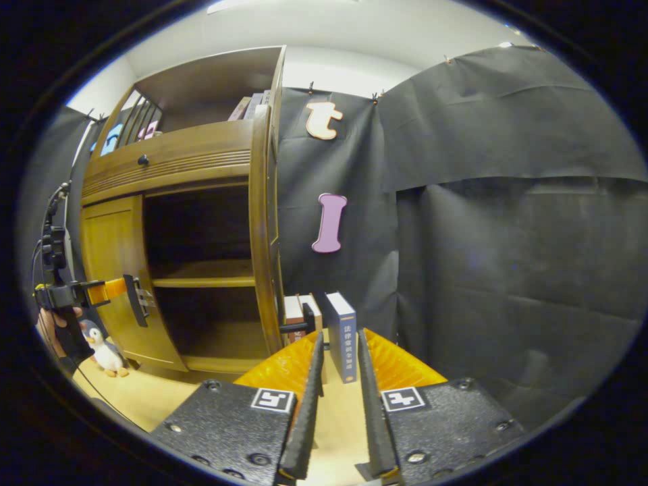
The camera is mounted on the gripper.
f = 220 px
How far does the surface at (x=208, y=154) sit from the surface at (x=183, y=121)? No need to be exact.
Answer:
60cm
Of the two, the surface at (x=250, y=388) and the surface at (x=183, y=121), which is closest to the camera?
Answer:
The surface at (x=250, y=388)
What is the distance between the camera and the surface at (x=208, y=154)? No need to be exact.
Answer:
36cm
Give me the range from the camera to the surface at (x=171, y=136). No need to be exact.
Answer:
33cm
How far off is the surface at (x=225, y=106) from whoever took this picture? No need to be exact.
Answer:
66cm
